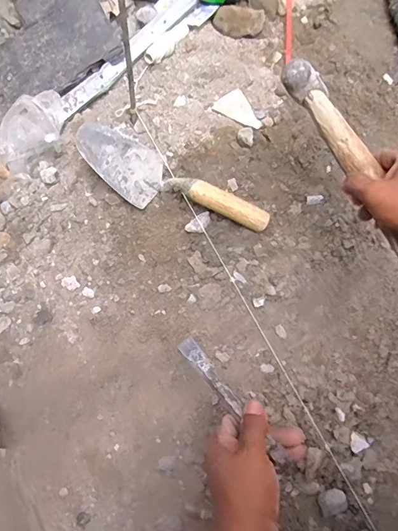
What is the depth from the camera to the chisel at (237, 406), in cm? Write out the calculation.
Edge pixels: (182, 341), (281, 463)
Real size parallel to the image plane ~ 16.8 cm
Apparent size = sqrt((281 - 182)**2 + (463 - 341)**2) = 157 px
Focal length ~ 420 px
Distance = focal length * real size / apparent size = 420 * 16.8 / 157 = 44.9 cm
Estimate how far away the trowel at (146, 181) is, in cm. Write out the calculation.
Edge pixels: (77, 129), (261, 231)
Real size parallel to the image plane ~ 29.1 cm
Apparent size = sqrt((261 - 77)**2 + (231 - 129)**2) = 210 px
Distance = focal length * real size / apparent size = 420 * 29.1 / 210 = 58.2 cm
